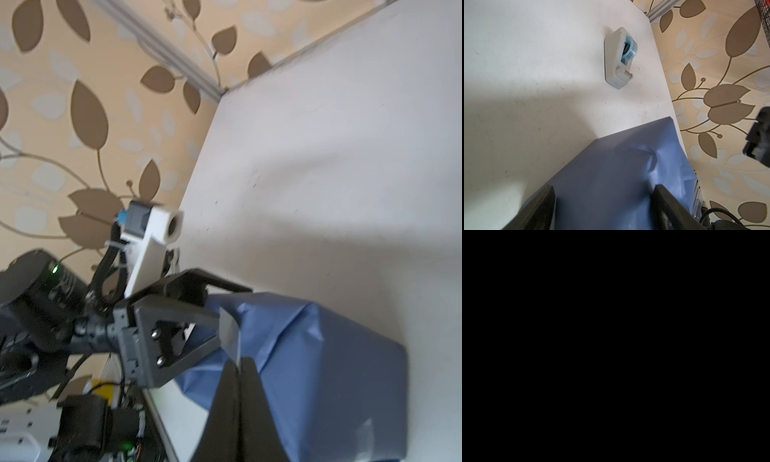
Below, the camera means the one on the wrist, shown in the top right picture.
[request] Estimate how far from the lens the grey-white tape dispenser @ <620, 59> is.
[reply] Around 11.0 in.
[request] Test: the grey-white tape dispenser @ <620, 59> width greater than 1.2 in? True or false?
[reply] True.
